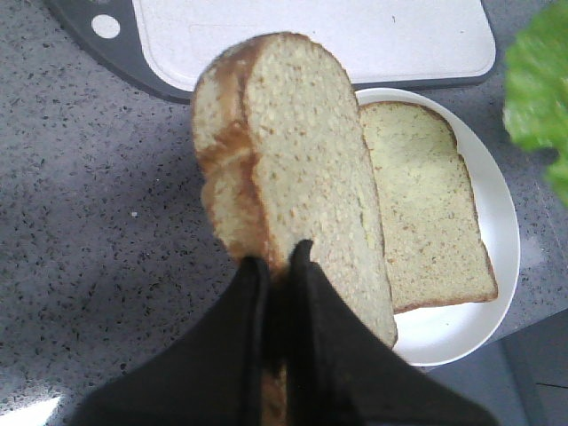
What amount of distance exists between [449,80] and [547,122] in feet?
0.552

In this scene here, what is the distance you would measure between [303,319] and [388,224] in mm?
194

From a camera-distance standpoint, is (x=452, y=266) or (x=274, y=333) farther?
(x=452, y=266)

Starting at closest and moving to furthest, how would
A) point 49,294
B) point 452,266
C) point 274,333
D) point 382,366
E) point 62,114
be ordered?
point 382,366, point 274,333, point 49,294, point 62,114, point 452,266

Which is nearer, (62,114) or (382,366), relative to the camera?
(382,366)

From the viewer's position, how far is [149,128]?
0.256m

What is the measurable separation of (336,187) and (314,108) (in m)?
0.028

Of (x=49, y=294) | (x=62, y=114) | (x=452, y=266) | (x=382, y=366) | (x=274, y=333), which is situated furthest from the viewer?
(x=452, y=266)

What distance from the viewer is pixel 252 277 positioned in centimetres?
10.5

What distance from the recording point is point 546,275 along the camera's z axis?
1.139 feet

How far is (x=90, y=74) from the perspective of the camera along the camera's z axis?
0.822ft

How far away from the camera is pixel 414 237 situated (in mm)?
285

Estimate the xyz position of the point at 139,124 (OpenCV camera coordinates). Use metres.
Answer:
(-0.084, -0.040, 0.254)

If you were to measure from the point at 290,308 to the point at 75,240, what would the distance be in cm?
15.9

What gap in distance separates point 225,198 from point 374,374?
64 mm

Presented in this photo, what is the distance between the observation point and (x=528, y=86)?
0.199 m

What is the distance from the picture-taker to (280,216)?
12.0 centimetres

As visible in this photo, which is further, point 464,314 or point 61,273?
point 464,314

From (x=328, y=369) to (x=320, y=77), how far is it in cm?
10.6

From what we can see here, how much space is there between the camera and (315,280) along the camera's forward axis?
0.341 ft

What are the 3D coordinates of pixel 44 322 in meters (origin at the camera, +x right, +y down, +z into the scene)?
(-0.115, 0.062, 0.211)

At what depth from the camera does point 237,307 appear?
91mm

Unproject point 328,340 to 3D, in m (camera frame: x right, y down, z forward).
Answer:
(0.008, 0.026, 0.078)
